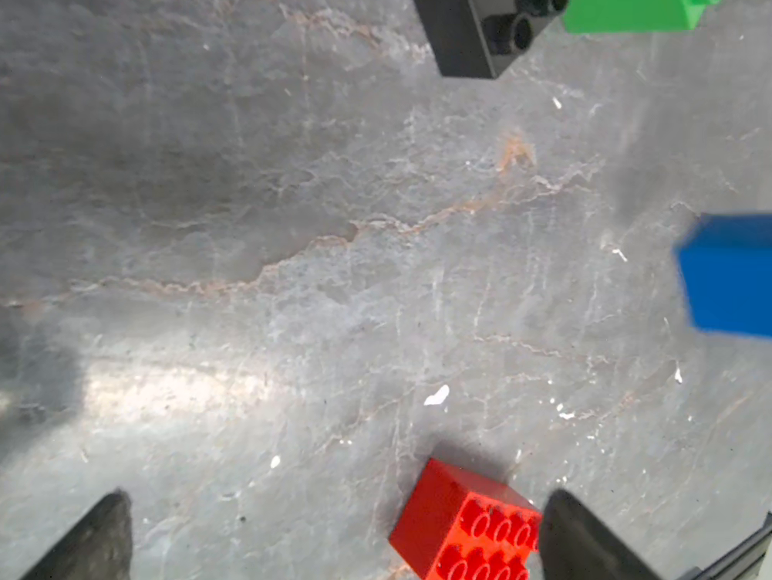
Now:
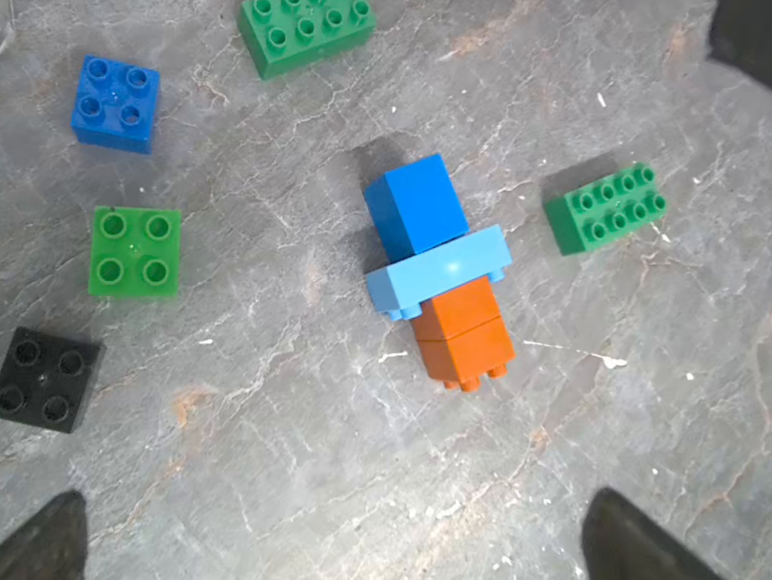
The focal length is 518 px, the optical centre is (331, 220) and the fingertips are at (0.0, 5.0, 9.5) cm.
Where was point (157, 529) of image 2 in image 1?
[426, 259]
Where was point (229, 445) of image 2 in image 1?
[510, 226]
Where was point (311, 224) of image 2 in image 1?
[660, 76]
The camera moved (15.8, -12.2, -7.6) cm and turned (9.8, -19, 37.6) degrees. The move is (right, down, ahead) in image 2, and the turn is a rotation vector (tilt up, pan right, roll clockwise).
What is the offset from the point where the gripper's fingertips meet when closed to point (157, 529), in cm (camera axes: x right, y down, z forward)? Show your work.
Same point in image 1: (426, 259)
Lens distortion: small
Corrected for the turn = (426, 259) rotated by (-9.8, 19, -37.6) degrees = (649, 218)
Parallax in x = 649 - 157 = 492 px
Pixels from centre = 649 - 331 = 318 px
Depth = (focal length * move right - pixels from centre * move ahead) / parallax = (518 * 15.8 - 318 * (-7.6)) / 492 = (8184.4 - (-2416.8)) / 492 = 10601.2 / 492 = 21.5 cm
Right of the camera ≈ -7.2 cm
Down from the camera ≈ 12.0 cm
Offset = (right, down, depth) - fingertips = (-7.2, 12.0, 21.5) - (0.0, 5.0, 9.5) = (-7.2, 7.0, 12.0) cm
Between the fingers? no
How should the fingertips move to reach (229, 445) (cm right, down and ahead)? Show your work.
Same point in image 1: (510, 226)
Lens distortion: small
Corrected for the turn = (510, 226) rotated by (-9.8, 19, -37.6) degrees = (710, 125)
Parallax in x = 710 - 229 = 481 px
Pixels from centre = 710 - 331 = 379 px
Depth = (focal length * move right - pixels from centre * move ahead) / parallax = (518 * 15.8 - 379 * (-7.6)) / 481 = (8184.4 - (-2880.4)) / 481 = 11064.8 / 481 = 23.0 cm
Right of the camera ≈ -4.5 cm
Down from the camera ≈ 9.3 cm
Offset = (right, down, depth) - fingertips = (-4.5, 9.3, 23.0) - (0.0, 5.0, 9.5) = (-4.5, 4.3, 13.5) cm
Between the fingers? no
